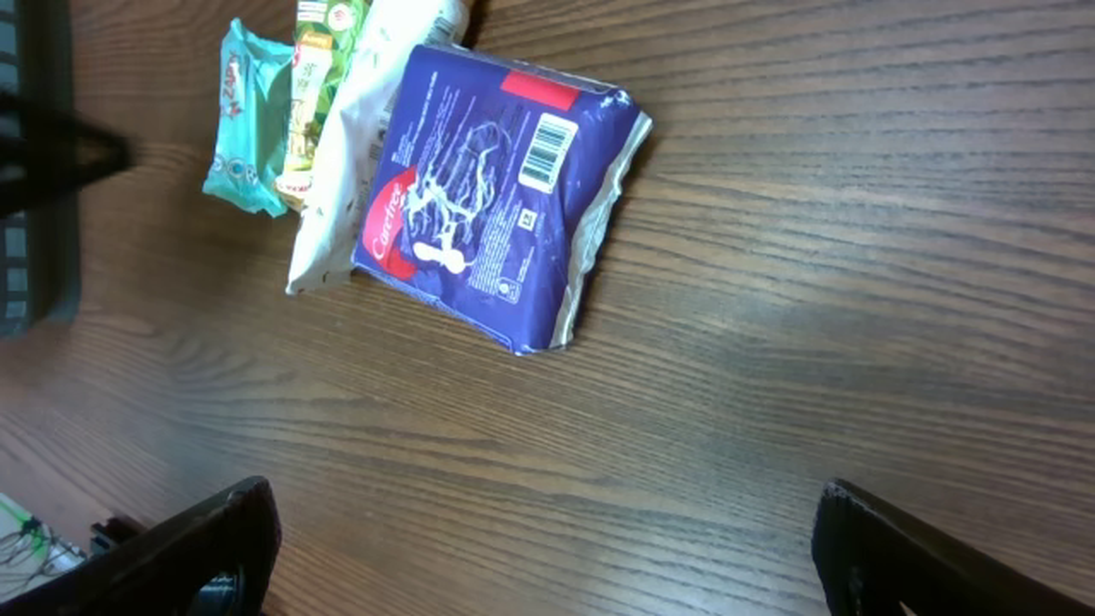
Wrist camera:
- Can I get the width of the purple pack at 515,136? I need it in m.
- Roughly 0.122 m.
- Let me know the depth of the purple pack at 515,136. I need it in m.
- Roughly 0.253 m.
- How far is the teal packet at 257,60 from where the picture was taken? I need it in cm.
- Roughly 36.7 cm.
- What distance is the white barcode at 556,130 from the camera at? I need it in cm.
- Roughly 24.5 cm.
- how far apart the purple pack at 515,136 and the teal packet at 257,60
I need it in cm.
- Roughly 22.8 cm.
